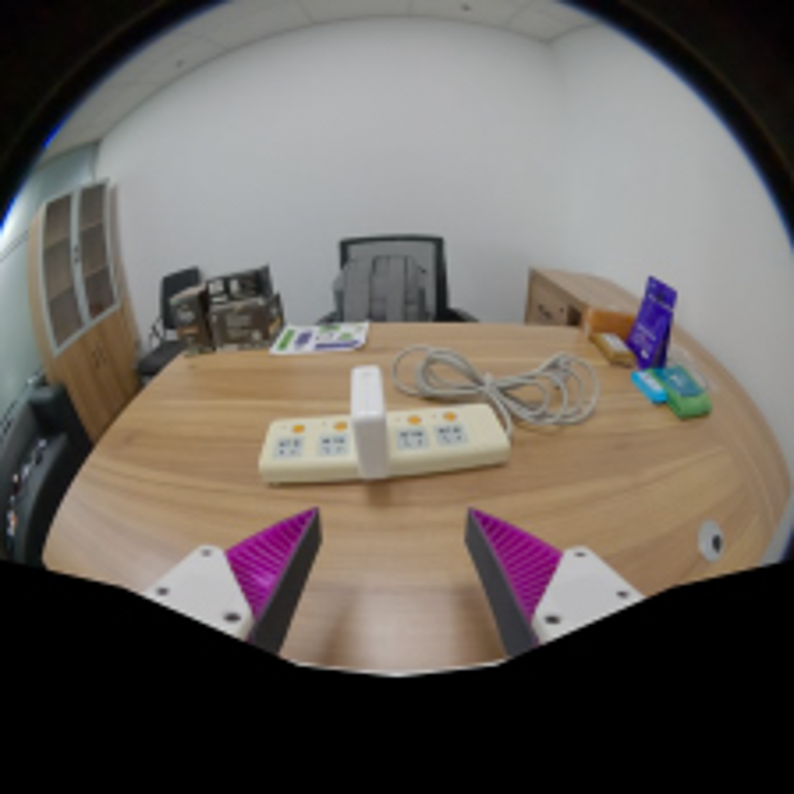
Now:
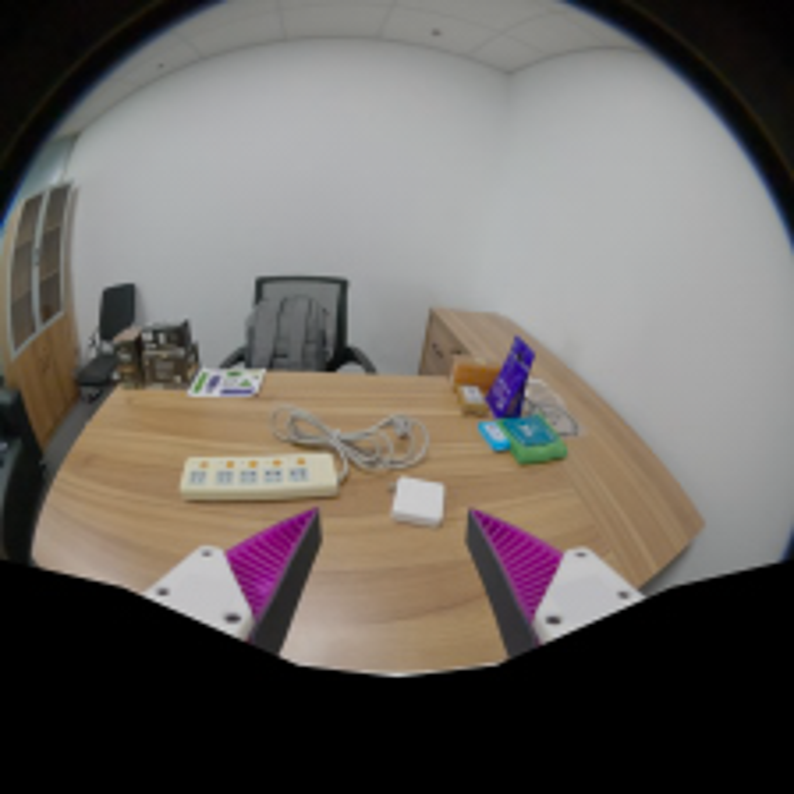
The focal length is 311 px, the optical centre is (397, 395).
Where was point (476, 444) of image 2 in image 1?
[636, 396]
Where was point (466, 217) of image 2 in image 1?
[547, 177]
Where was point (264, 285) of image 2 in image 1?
[349, 247]
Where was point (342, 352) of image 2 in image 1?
[445, 313]
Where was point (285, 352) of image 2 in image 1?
[382, 314]
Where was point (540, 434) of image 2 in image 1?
[689, 385]
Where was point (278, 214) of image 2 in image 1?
[351, 182]
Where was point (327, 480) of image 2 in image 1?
[495, 439]
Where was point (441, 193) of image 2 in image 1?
[518, 153]
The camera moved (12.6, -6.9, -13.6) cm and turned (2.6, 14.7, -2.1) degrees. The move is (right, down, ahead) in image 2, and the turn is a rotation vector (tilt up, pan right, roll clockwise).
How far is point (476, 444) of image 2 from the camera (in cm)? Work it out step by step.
In image 1: (636, 396)
Lens distortion: too large to triangulate
Estimated depth ≈ 65.1 cm
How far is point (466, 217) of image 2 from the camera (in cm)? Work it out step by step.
In image 1: (547, 177)
Lens distortion: too large to triangulate
Estimated depth ≈ 167.2 cm
